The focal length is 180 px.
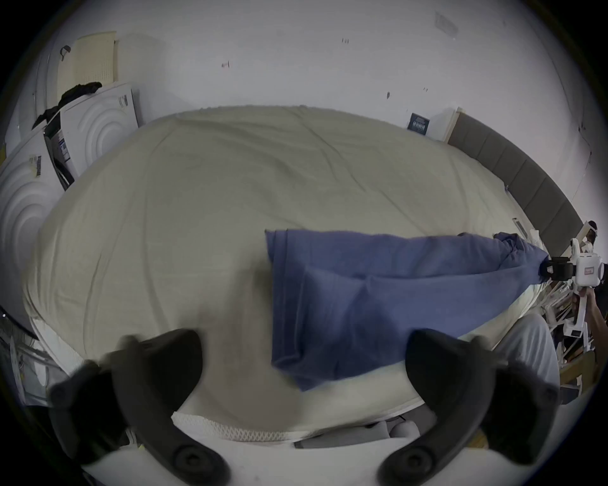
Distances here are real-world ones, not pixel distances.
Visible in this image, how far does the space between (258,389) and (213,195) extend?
22.5 centimetres

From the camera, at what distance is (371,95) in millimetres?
806

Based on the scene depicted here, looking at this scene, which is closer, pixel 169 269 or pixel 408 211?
pixel 169 269

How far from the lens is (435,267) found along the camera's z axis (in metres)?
0.170

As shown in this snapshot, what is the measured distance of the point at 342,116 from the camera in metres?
0.688

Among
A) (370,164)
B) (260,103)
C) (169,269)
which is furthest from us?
(260,103)

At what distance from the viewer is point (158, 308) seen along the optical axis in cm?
12.0

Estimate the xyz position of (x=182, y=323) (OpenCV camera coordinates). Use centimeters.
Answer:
(-10.2, 6.7, 11.8)

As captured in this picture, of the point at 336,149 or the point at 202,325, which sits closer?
the point at 202,325

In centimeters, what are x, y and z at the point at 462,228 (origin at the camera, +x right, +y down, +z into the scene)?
(29.0, -2.8, 24.6)

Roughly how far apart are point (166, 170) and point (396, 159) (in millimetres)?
514

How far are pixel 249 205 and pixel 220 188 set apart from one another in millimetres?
62

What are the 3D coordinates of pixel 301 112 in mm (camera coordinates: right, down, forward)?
(-12, -551, 626)

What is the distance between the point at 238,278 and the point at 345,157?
1.010ft

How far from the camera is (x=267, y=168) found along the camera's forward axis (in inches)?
10.52

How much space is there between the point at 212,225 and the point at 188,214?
0.042 metres

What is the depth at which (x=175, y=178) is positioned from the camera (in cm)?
23.7

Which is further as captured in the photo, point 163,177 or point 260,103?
point 260,103

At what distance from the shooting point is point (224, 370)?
106mm

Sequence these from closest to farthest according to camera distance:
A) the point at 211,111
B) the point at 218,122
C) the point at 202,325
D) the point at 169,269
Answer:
the point at 202,325
the point at 169,269
the point at 218,122
the point at 211,111

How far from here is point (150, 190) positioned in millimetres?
216

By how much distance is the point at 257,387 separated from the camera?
0.103 meters

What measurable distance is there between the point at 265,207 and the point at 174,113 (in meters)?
1.195
